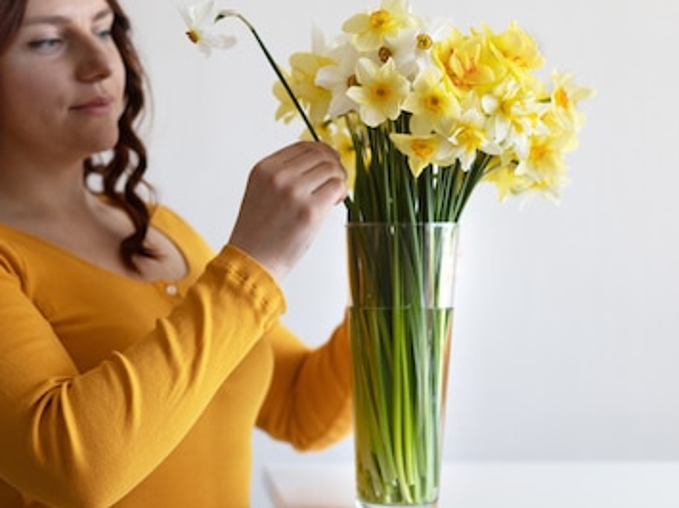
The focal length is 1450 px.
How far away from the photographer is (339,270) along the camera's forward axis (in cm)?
250

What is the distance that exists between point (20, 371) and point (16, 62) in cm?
38

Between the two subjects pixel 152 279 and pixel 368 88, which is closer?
pixel 368 88

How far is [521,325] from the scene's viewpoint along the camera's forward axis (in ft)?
8.44

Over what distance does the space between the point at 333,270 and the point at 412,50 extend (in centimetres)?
127

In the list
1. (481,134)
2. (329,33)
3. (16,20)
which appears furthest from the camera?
(329,33)

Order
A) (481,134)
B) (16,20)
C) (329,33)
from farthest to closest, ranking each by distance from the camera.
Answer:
(329,33) → (16,20) → (481,134)

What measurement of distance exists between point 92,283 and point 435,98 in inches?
16.9

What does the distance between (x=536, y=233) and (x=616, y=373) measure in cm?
29

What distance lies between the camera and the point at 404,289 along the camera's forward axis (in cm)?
130

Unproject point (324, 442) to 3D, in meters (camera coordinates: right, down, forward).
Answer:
(-0.02, 0.23, 1.75)

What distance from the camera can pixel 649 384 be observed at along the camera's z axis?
8.64 ft

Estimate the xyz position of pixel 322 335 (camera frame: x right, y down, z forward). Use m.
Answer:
(-0.03, 0.14, 2.49)

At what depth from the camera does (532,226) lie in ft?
8.43

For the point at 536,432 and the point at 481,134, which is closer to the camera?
the point at 481,134

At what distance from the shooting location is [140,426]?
1232 millimetres

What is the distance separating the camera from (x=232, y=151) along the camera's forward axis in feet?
8.07

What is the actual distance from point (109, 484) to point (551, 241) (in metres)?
1.47

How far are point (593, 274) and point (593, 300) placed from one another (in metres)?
0.05

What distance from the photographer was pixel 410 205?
4.26 feet

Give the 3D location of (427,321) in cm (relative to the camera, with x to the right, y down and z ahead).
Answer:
(8, 6, 131)

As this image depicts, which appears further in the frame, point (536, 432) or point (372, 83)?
point (536, 432)

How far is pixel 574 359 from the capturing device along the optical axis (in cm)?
260
